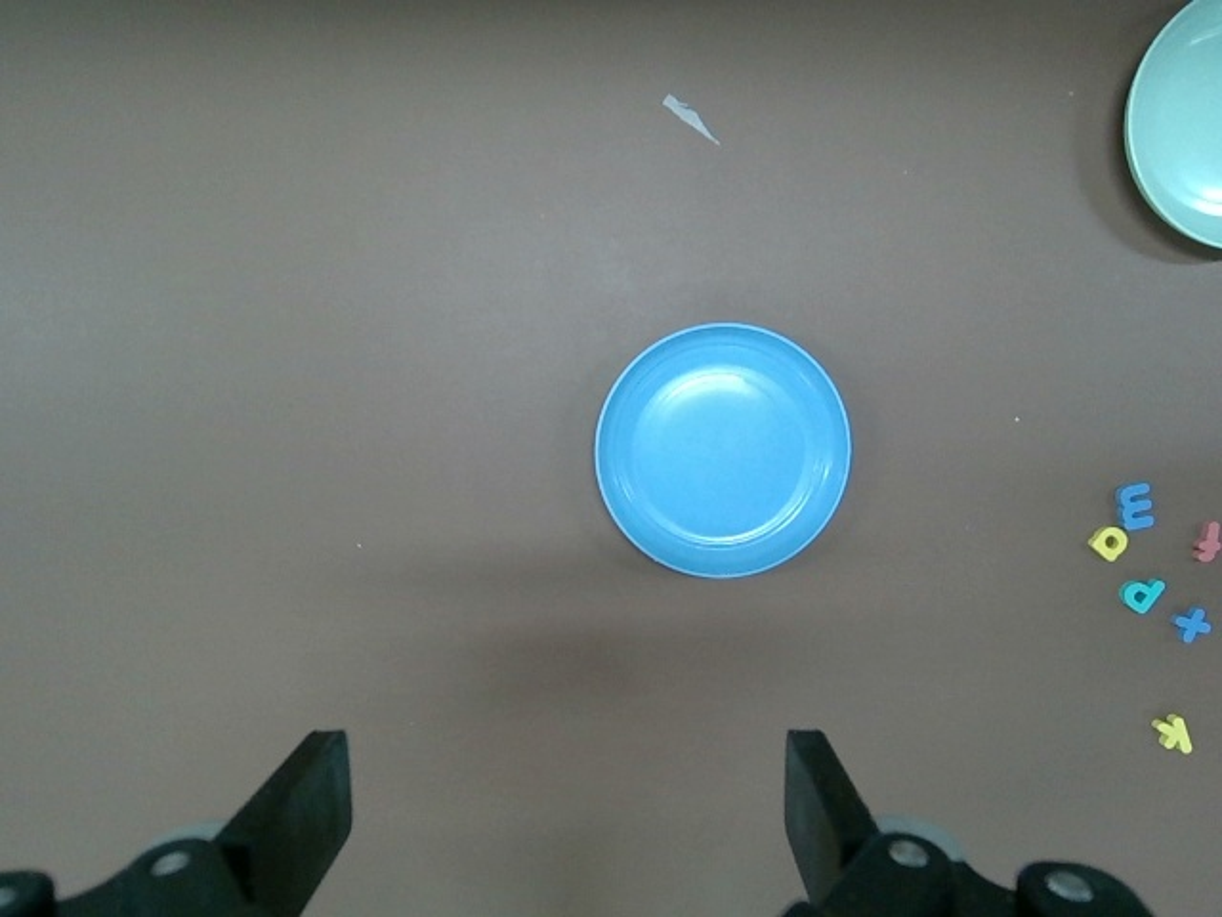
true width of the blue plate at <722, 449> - 20 cm
